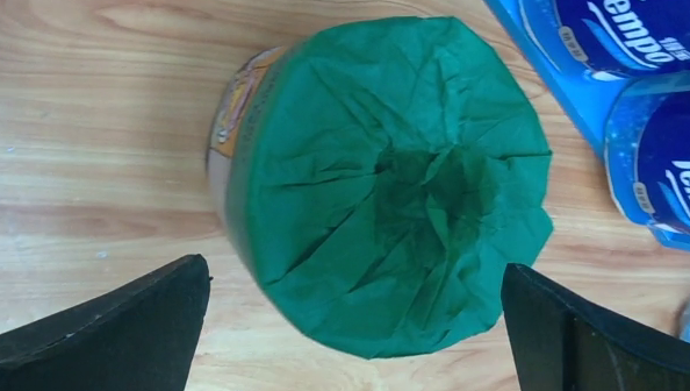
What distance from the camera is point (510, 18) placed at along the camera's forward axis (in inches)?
11.48

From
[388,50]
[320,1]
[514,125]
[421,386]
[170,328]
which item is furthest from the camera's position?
[421,386]

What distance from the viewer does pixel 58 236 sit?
0.225 metres

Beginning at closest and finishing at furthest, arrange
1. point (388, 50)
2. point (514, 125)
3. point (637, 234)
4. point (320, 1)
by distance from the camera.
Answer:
point (388, 50)
point (514, 125)
point (320, 1)
point (637, 234)

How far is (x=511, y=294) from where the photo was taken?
0.442ft

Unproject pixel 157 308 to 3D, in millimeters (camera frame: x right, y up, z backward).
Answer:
(-43, -26, -118)

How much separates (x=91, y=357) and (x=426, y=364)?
0.825 ft

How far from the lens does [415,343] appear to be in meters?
0.161

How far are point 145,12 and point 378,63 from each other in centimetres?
13.2

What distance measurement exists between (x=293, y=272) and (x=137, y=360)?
5.2cm

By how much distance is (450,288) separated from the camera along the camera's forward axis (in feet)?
0.531

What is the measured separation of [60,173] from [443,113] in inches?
6.61

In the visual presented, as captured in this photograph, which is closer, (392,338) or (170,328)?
(170,328)

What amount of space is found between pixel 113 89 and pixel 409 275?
15.9 centimetres

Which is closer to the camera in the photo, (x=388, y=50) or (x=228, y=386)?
(x=388, y=50)

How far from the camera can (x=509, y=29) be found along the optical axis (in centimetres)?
30.2

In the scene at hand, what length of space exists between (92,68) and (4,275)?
0.316ft

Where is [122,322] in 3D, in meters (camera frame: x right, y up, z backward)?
(-0.045, -0.026, -0.102)

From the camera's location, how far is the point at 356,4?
26.6 centimetres

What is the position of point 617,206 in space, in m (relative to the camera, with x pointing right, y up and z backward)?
(0.190, -0.008, -0.336)

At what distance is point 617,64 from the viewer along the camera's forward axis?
0.863 feet

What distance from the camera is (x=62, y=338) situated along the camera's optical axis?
89 millimetres

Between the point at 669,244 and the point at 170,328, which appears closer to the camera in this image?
the point at 170,328
